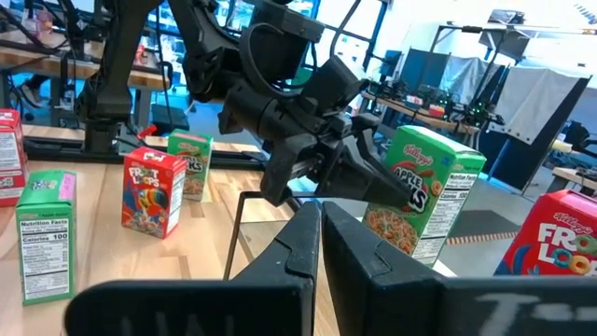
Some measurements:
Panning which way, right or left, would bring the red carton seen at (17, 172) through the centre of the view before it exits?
left
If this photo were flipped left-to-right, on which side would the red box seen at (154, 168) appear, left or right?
right
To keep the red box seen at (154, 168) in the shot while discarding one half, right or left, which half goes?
right
